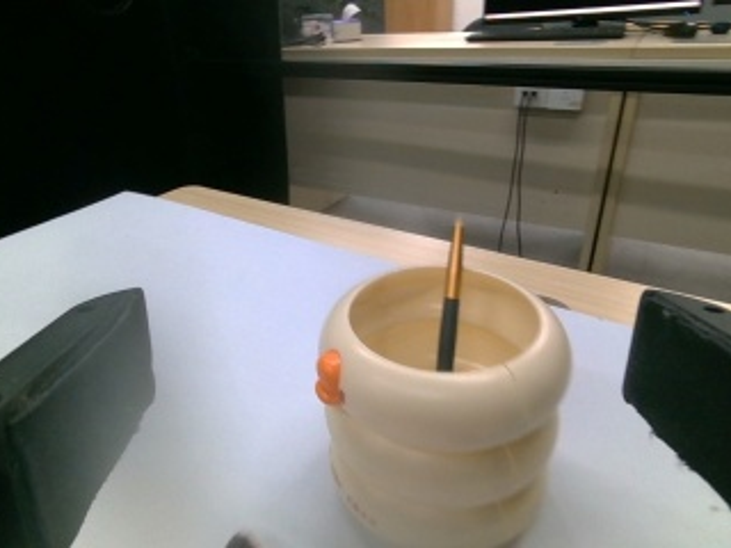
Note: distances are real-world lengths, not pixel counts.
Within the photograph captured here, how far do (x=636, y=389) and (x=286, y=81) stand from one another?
5.918 feet

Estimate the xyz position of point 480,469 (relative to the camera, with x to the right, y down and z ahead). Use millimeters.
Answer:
(43, 73, 186)

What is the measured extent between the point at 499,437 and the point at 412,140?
1.486m

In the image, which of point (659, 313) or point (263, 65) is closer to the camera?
point (659, 313)

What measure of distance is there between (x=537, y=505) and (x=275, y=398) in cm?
15.8

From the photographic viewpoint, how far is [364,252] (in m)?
0.510

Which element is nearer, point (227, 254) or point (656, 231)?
point (227, 254)

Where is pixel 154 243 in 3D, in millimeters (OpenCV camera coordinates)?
(-222, -32, 509)

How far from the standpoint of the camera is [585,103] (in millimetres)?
1302

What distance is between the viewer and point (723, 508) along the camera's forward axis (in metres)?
0.235

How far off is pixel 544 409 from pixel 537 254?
58.19 inches

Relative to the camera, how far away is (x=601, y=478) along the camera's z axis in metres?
0.250

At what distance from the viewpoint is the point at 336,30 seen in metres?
1.827

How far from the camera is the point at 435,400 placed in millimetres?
172

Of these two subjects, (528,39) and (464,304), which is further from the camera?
(528,39)

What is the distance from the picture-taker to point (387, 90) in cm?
155.1

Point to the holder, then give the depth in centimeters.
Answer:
(444, 400), 17.2 centimeters

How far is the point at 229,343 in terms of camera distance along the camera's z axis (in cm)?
35.5
